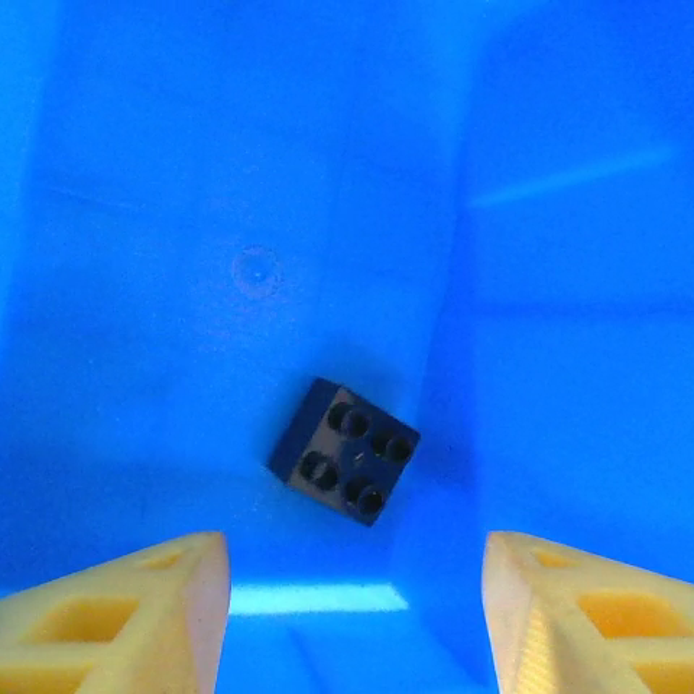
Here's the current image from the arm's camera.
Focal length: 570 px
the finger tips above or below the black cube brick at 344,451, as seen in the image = below
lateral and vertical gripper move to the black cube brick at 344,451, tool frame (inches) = 0.1 to the left, then 1.0 down
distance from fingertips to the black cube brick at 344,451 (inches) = 2.8
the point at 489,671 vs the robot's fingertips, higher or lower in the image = lower
